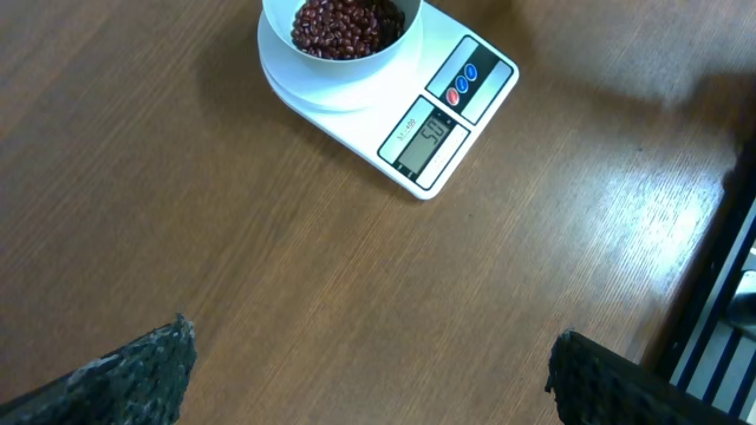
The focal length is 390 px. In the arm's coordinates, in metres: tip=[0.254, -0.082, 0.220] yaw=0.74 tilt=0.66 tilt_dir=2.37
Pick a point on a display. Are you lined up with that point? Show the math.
Display: pixel (431, 135)
Where the gripper would land if lowered straight down: (389, 309)
Gap right in the image ~ 0.036 m
Gap up in the image ~ 0.147 m
Image right, in the arm's axes = (cos(yaw), sin(yaw)) = (cos(0.74), sin(0.74)) = (0.738, 0.674)
Image up, in the arm's axes = (-sin(yaw), cos(yaw)) = (-0.674, 0.738)
Move = gap right * image right + gap up * image up = 0.036 * (0.738, 0.674) + 0.147 * (-0.674, 0.738) = (-0.073, 0.133) m
Goal = tip + move = (0.254, -0.082) + (-0.073, 0.133) = (0.181, 0.051) m
Distance to move = sqrt((-0.073)**2 + 0.133**2) = 0.152 m
Lined up (within 0.02 m)? 0.152 >= 0.02, so no
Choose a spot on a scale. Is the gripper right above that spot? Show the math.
Scale: pixel (408, 113)
Where the gripper would land if lowered straight down: (389, 309)
Gap right in the image ~ 0.015 m
Gap up in the image ~ 0.165 m
Image right, in the arm's axes = (cos(yaw), sin(yaw)) = (cos(0.74), sin(0.74)) = (0.738, 0.674)
Image up, in the arm's axes = (-sin(yaw), cos(yaw)) = (-0.674, 0.738)
Move = gap right * image right + gap up * image up = 0.015 * (0.738, 0.674) + 0.165 * (-0.674, 0.738) = (-0.100, 0.132) m
Goal = tip + move = (0.254, -0.082) + (-0.100, 0.132) = (0.154, 0.050) m
Distance to move = sqrt((-0.100)**2 + 0.132**2) = 0.166 m
Lined up (within 0.02 m)? 0.166 >= 0.02, so no
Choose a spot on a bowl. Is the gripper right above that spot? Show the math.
Bowl: pixel (360, 70)
Where the gripper would land if lowered straight down: (389, 309)
Gap right in the image ~ -0.022 m
Gap up in the image ~ 0.180 m
Image right, in the arm's axes = (cos(yaw), sin(yaw)) = (cos(0.74), sin(0.74)) = (0.738, 0.674)
Image up, in the arm's axes = (-sin(yaw), cos(yaw)) = (-0.674, 0.738)
Move = gap right * image right + gap up * image up = -0.022 * (0.738, 0.674) + 0.180 * (-0.674, 0.738) = (-0.138, 0.118) m
Goal = tip + move = (0.254, -0.082) + (-0.138, 0.118) = (0.116, 0.036) m
Distance to move = sqrt((-0.138)**2 + 0.118**2) = 0.182 m
Lined up (within 0.02 m)? 0.182 >= 0.02, so no
